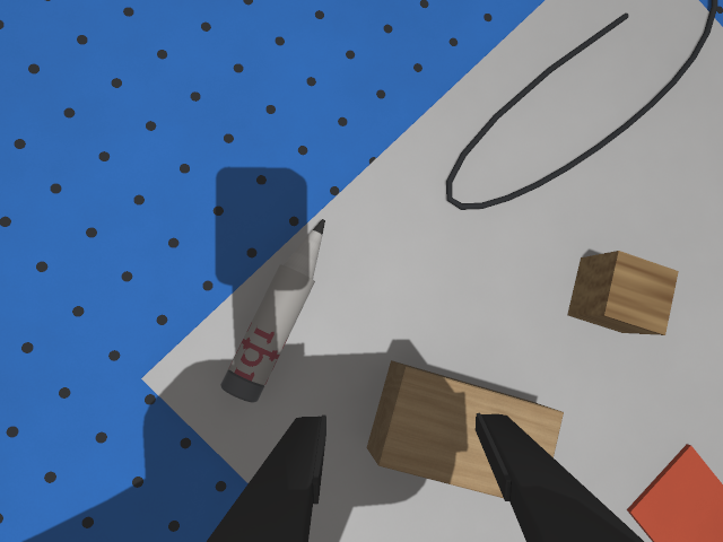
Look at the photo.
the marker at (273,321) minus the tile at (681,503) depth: -4.1 cm.
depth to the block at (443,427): 21.3 cm.
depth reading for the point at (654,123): 28.0 cm.
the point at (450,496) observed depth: 24.2 cm.
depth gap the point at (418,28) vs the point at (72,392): 4.3 cm.
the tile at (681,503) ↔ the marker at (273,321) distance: 23.3 cm.
